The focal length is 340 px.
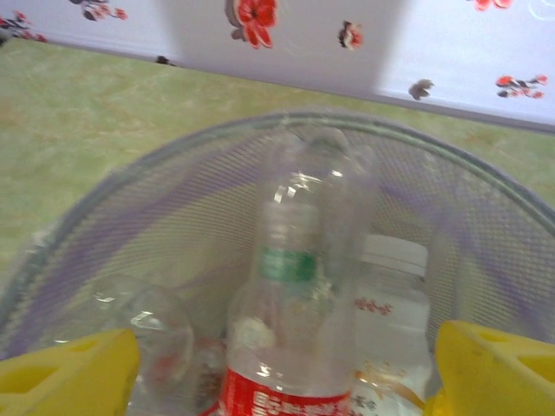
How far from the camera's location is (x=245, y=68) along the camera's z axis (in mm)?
618

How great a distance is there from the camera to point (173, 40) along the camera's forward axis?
2.008ft

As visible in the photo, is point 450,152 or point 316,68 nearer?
point 450,152

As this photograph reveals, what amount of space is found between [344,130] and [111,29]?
0.647m

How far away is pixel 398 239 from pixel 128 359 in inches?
6.53

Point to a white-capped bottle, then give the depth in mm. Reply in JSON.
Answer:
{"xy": [395, 295], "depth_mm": 195}

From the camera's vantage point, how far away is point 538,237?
6.08 inches

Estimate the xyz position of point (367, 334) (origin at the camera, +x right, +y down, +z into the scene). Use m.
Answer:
(0.049, 0.070, 0.188)

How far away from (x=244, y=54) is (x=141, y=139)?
0.764 feet

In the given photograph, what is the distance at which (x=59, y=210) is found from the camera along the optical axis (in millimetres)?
491

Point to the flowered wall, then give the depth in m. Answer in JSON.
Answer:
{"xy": [303, 44], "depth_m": 0.547}

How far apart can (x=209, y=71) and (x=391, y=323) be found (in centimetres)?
59.7

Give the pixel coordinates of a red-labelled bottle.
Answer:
(295, 286)

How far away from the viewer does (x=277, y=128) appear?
180mm

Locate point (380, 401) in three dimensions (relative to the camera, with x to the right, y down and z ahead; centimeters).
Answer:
(5.2, 10.1, 17.4)

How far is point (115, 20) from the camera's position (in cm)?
61.3

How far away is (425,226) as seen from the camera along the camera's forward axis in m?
0.205

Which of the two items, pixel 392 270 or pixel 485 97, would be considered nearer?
pixel 392 270

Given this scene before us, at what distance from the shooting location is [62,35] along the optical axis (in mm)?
683

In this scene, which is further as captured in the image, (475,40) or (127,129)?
(127,129)

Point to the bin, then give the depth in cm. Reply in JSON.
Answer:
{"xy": [416, 139], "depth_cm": 17.2}
